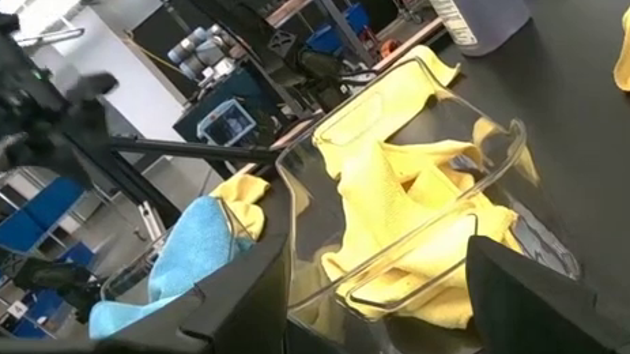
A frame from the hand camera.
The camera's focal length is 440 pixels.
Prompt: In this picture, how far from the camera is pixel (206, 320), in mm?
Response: I'd say 63 mm.

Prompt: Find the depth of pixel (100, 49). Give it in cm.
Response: 508.1 cm.

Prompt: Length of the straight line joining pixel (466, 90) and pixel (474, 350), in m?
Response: Somewhere around 0.373 m.

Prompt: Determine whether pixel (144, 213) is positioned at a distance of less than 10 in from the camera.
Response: No

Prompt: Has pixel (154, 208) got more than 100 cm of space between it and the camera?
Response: No

